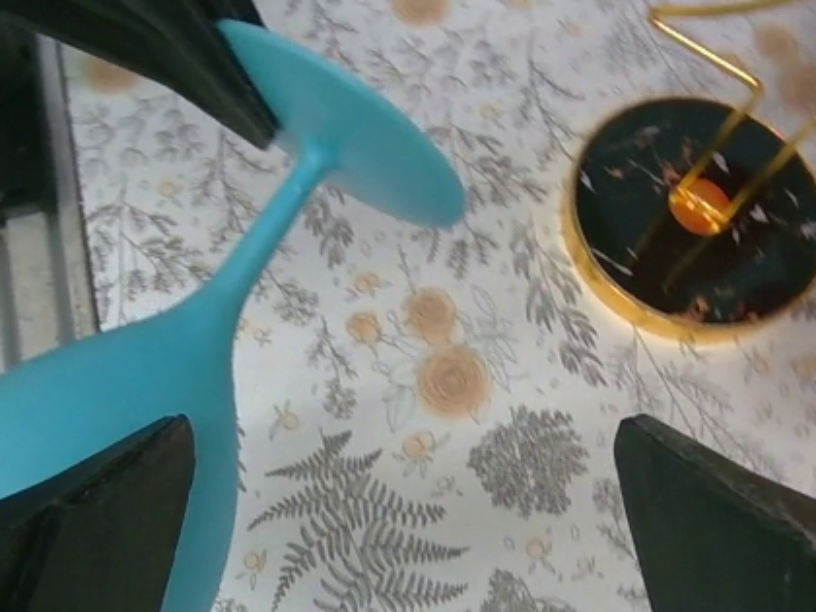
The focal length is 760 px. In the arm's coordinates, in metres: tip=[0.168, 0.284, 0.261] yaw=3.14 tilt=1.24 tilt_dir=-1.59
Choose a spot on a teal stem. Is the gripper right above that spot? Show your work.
Teal stem: pixel (239, 272)
Where the gripper would land: (385, 551)
Error right in the image ≈ -0.038 m
Error up in the image ≈ 0.040 m
Image right, in the arm's axes = (cos(yaw), sin(yaw)) = (cos(3.14), sin(3.14)) = (-1.000, 0.002)
Image up, in the arm's axes = (-sin(yaw), cos(yaw)) = (-0.002, -1.000)
Move = error right × image right + error up × image up = -0.038 × (-1.000, 0.002) + 0.040 × (-0.002, -1.000) = (0.038, -0.040) m
Target = tip + move = (0.168, 0.284) + (0.038, -0.040) = (0.206, 0.244) m
Distance to move = √(0.038² + (-0.040)²) = 0.055 m
Lined up (within 0.02 m)? 0.055 ≥ 0.02, so no
